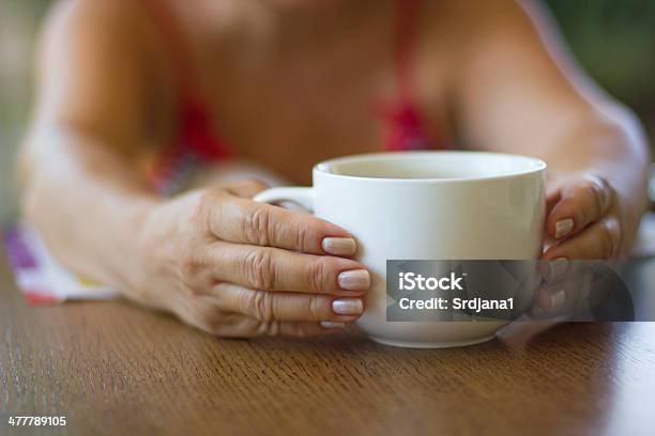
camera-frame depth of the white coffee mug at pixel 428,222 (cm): 57.9
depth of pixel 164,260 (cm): 66.6
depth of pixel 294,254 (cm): 60.7
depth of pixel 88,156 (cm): 79.6
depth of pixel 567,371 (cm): 58.5
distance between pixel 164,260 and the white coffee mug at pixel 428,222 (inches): 6.5
